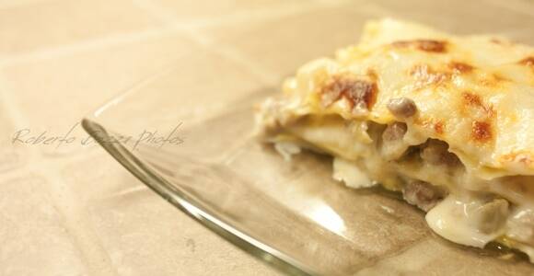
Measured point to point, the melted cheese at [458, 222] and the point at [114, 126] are 11.3 cm apart.
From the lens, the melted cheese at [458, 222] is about 25.7 cm away.
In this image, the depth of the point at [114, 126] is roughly 28.5 cm.
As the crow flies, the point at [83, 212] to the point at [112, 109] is 3.7 cm.
